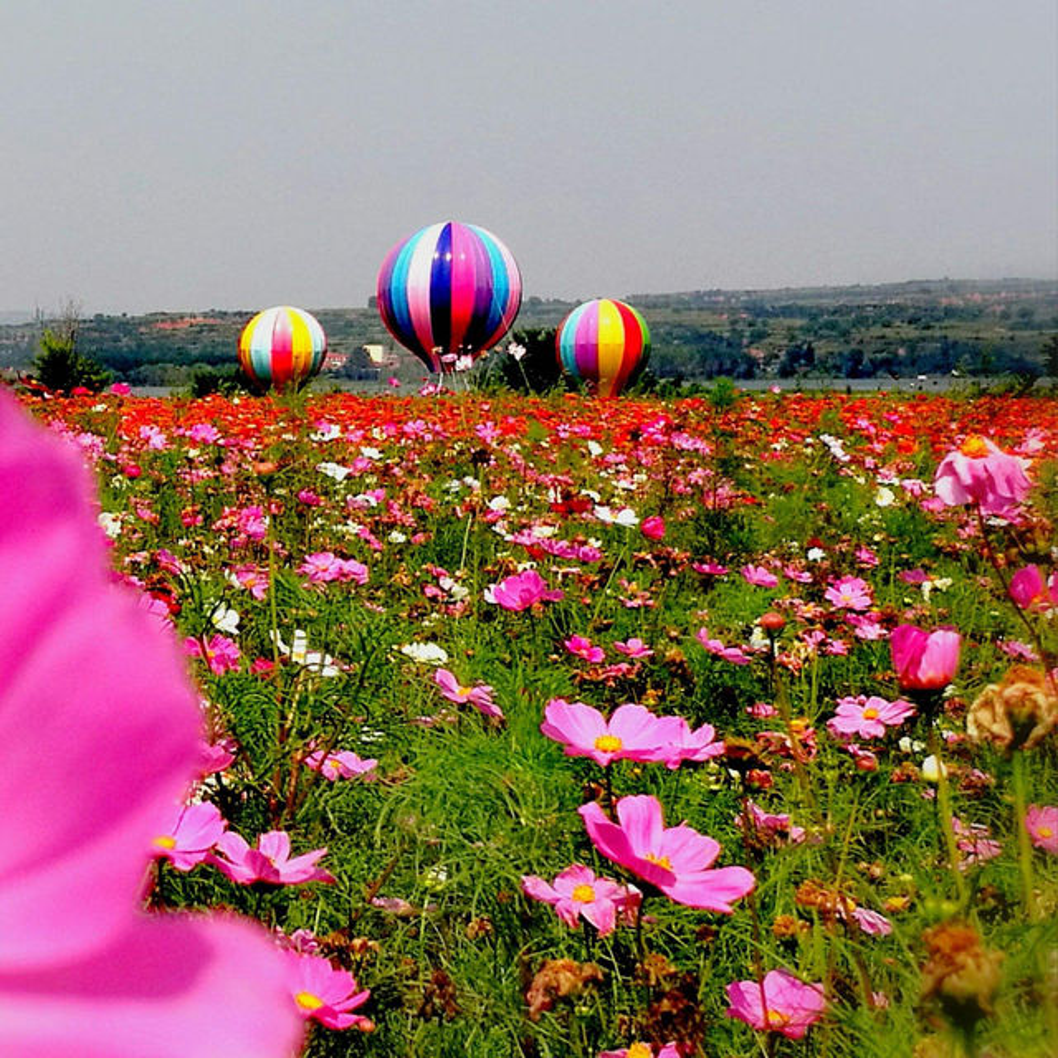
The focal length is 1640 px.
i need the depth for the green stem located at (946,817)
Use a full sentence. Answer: The depth of the green stem located at (946,817) is 116.7 centimetres.
